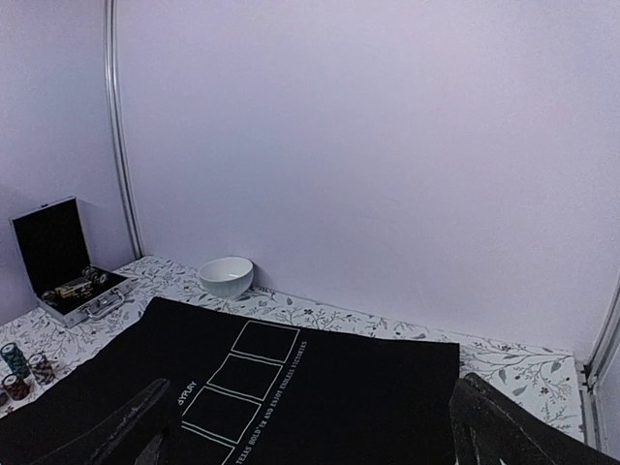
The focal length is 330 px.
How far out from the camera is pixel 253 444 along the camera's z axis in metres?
0.34

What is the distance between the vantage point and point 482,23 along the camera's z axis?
34.9 cm

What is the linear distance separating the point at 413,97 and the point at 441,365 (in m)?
0.39

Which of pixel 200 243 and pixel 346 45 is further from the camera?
pixel 200 243

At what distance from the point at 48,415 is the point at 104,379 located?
118mm

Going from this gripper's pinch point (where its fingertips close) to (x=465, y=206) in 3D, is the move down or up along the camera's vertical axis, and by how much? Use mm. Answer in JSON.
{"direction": "up", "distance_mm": 88}

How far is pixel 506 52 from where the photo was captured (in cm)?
34.8

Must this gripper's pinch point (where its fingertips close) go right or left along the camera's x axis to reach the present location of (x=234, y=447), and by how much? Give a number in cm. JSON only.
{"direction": "left", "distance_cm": 9.4}

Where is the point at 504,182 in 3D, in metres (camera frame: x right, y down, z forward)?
(0.271, -0.068, 0.407)

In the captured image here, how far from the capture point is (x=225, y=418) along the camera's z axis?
37.5cm

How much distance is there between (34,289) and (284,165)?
0.72 meters

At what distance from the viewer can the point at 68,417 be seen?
1.120 feet

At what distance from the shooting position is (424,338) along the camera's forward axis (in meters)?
0.51

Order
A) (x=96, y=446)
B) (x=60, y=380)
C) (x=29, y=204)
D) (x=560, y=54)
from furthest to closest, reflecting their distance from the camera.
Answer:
(x=29, y=204), (x=60, y=380), (x=560, y=54), (x=96, y=446)

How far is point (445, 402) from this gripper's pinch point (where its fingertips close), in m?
0.36

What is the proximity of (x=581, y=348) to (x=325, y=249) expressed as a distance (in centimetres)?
49.6

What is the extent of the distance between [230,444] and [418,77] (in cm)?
55.1

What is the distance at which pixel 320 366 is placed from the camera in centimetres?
45.7

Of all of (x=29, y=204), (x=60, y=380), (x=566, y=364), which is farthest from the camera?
(x=29, y=204)

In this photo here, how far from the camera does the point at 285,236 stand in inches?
25.34

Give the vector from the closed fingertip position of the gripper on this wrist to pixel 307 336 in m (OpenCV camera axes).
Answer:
(-0.008, 0.119, 0.423)

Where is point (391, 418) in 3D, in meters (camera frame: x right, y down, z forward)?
(0.099, 0.231, 0.356)

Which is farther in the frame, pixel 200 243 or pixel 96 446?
pixel 200 243

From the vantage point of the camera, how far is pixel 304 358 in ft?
1.56

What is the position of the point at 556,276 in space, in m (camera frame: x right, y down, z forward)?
(0.368, 0.068, 0.399)

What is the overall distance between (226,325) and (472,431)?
525mm

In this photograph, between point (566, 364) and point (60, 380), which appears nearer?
point (566, 364)
